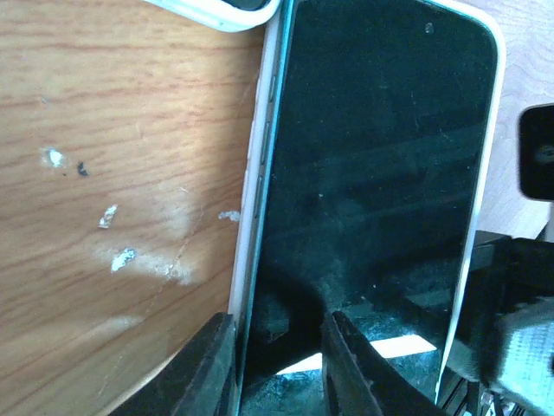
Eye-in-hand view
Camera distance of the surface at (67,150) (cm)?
7.0 centimetres.

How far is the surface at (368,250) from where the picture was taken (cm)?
10.5 centimetres.

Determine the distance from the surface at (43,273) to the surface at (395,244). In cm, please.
9.5 centimetres.

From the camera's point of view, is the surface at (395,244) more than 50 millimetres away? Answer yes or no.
Yes.

